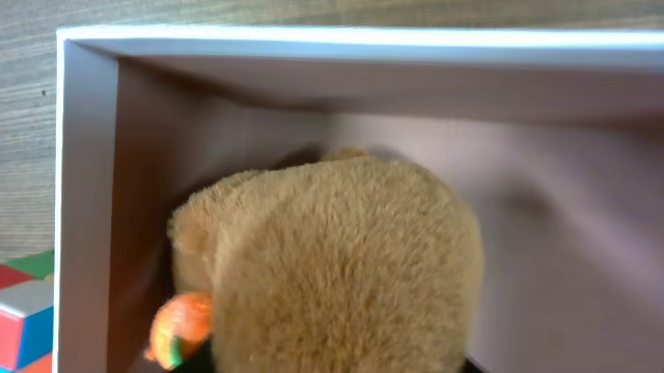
Query: To get the coloured cube located at (26, 298) over to the brown plush located at (328, 247), would it have to move closer to the camera or farther from the camera?
Result: Closer
Query: Holding the camera still, in which sideways direction must the coloured cube located at (26, 298) be moved to be centred in the image?
Result: Right
Query: right or left: where does the coloured cube located at (26, 298) have to go to get to the brown plush located at (328, 247)?
Result: Right
Query: In this image, which way should the gripper move vertically to get farther from the brown plush located at (328, 247)? Answer up or down.
Result: Down
